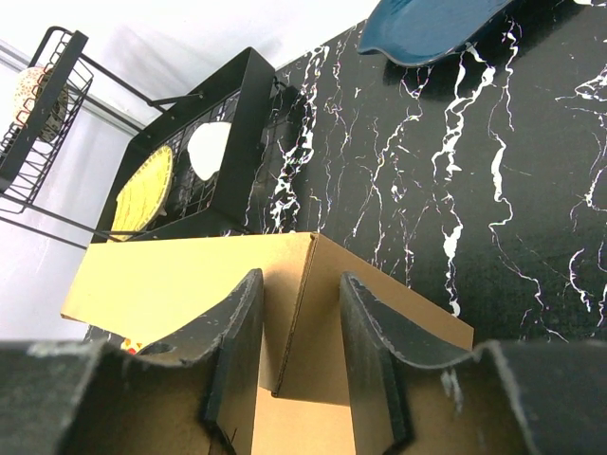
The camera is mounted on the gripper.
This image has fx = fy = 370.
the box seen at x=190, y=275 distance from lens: 187 mm.
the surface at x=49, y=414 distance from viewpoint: 31 mm.
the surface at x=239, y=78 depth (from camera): 601 mm.
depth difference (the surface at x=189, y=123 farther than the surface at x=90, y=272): 427 mm.
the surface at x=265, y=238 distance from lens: 159 mm.
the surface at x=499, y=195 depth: 286 mm.
